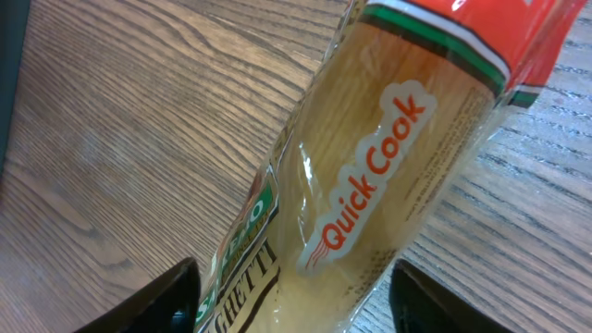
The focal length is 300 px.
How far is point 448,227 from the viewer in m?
0.12

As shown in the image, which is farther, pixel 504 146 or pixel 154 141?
pixel 154 141

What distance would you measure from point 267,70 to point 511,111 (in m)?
0.10

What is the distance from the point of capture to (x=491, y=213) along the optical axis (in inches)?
4.39

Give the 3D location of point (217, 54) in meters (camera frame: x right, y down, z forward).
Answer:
(-0.039, -0.057, 0.155)

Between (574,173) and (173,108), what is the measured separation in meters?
0.18

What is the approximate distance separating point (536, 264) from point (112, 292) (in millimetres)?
244

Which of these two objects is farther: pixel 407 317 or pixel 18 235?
pixel 18 235

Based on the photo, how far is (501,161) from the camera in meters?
0.11

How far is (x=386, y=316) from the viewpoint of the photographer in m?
0.13

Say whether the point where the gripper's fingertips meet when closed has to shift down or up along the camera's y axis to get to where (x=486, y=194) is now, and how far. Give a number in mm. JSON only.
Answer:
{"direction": "up", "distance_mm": 24}

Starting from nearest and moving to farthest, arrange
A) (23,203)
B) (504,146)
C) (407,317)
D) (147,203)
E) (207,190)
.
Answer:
(407,317)
(504,146)
(207,190)
(147,203)
(23,203)

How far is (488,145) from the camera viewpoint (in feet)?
0.36

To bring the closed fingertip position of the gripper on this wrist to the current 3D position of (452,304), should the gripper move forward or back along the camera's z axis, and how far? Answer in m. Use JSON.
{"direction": "back", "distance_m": 0.030}

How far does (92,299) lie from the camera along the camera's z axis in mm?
219

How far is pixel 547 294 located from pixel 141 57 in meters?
0.22

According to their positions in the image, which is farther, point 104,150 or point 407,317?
point 104,150

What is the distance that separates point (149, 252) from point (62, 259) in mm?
99

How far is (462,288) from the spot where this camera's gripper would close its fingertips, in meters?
0.07

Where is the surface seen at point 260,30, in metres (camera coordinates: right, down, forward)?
(-0.016, -0.064, 0.143)

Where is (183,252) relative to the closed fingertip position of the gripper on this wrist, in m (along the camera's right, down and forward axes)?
(-0.065, 0.017, 0.082)

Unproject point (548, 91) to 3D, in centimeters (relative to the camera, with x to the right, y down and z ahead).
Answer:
(8.7, -2.5, 10.1)

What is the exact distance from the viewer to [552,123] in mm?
102

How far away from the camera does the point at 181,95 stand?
16.7cm

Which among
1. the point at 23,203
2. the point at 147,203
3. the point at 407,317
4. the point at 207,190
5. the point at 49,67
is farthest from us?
the point at 23,203

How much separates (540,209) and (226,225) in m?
0.14

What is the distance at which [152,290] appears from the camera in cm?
7.1
